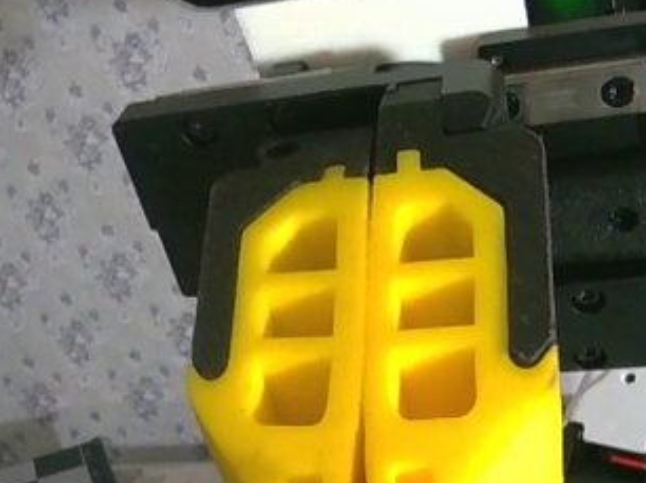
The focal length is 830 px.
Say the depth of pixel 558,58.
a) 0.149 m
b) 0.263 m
a)
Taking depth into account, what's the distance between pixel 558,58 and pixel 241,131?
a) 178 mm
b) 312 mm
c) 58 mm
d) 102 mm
c)
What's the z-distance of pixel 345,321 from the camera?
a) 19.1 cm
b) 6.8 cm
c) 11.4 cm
c)
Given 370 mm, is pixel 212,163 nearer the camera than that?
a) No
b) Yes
b)
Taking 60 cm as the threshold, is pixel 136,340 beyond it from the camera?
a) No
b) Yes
b)
